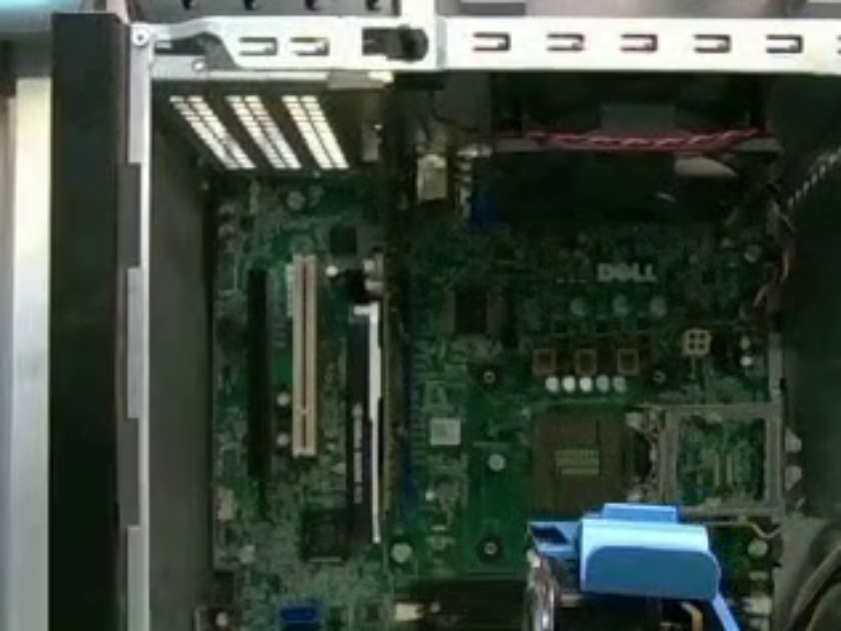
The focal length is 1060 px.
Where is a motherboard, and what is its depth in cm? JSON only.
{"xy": [480, 347], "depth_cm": 46.2}
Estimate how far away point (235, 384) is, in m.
0.46
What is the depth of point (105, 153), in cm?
30.4
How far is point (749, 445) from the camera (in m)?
0.47
